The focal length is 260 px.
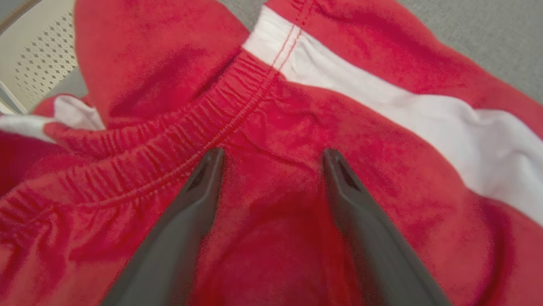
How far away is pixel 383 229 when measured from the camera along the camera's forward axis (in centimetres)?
6.8

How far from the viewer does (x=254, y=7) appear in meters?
0.169

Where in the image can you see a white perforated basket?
(25, 55)

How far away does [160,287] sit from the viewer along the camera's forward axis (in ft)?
0.194

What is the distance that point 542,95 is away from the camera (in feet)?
0.461

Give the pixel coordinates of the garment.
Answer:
(273, 124)

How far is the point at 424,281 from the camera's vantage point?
57mm

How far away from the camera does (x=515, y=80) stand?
0.144 meters

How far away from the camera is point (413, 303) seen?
5.4 centimetres
